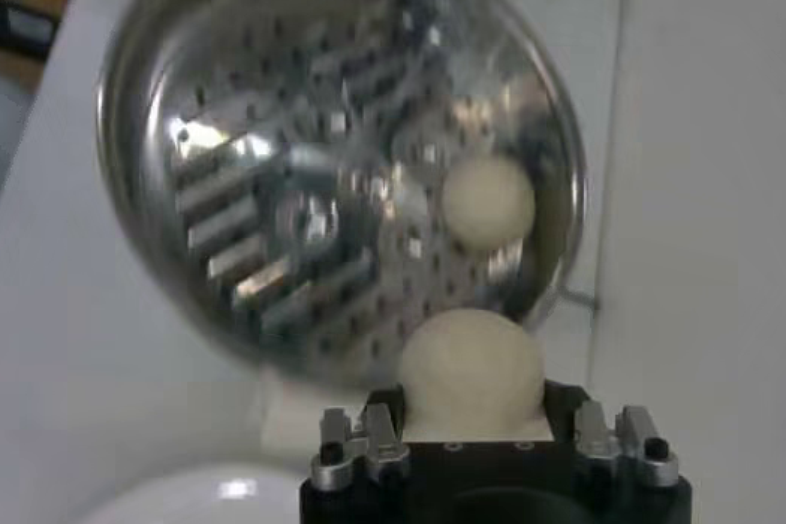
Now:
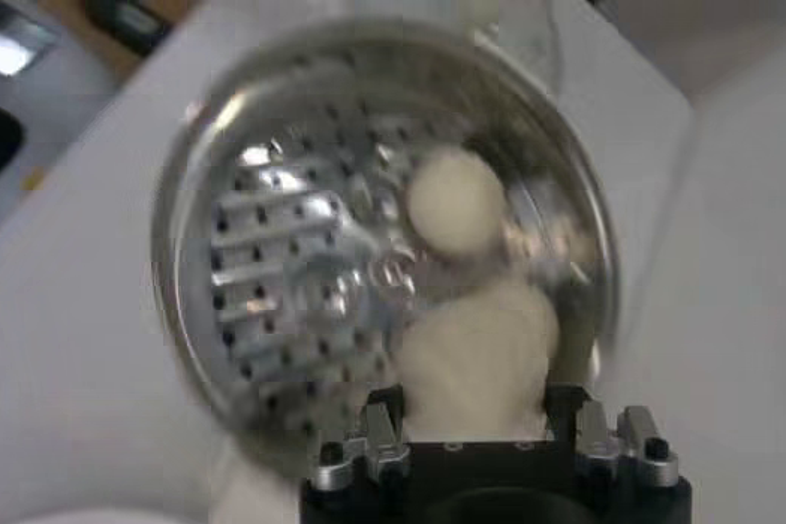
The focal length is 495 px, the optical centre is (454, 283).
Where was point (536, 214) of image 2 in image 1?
[485, 87]
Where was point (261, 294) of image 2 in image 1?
[239, 238]
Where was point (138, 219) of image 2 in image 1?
[105, 214]
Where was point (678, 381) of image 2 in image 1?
[669, 217]
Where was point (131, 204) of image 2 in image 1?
[92, 201]
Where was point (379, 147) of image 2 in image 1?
[307, 65]
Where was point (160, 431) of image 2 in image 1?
[201, 400]
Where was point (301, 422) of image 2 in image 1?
[317, 341]
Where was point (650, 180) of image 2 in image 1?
[596, 30]
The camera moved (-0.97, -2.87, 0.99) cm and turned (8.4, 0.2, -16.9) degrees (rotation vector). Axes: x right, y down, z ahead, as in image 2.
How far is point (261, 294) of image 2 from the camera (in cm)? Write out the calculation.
Match in image 1: (239, 238)
Lens distortion: small
With the camera's turn undone = (239, 238) rotated by (-8.4, -0.2, 16.9) degrees = (251, 249)
Parallax in y = 249 - 294 = -45 px
Pixels from centre = 249 - 283 = -34 px
Depth = (focal length · move down - pixels from centre · move ahead) / parallax = (495 · (-2.87) - (-34) · 0.99) / (-45) = (-1420.65 - (-33.66)) / (-45) = -1386.99 / (-45) = 30.8 cm
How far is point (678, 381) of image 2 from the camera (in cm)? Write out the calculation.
Match in image 1: (669, 217)
Lens distortion: small
With the camera's turn undone = (669, 217) rotated by (-8.4, -0.2, 16.9) degrees = (666, 354)
Parallax in y = 354 - 381 = -27 px
Pixels from centre = 354 - 283 = 71 px
Depth = (focal length · move down - pixels from centre · move ahead) / parallax = (495 · (-2.87) - 71 · 0.99) / (-27) = (-1420.65 - 70.29) / (-27) = -1490.94 / (-27) = 55.2 cm
